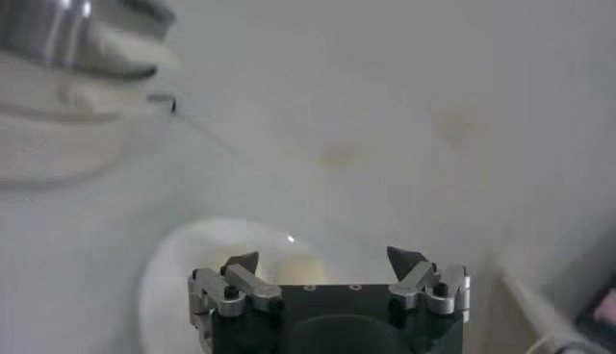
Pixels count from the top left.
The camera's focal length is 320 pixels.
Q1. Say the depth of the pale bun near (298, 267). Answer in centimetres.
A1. 48.6

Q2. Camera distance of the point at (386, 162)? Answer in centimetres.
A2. 66.4

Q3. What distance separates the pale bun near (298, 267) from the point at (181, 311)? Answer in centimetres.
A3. 19.4

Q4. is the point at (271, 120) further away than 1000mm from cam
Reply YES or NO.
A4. NO.

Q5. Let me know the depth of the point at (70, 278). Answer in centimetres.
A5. 31.6

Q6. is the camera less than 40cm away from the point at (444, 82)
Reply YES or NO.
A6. NO.

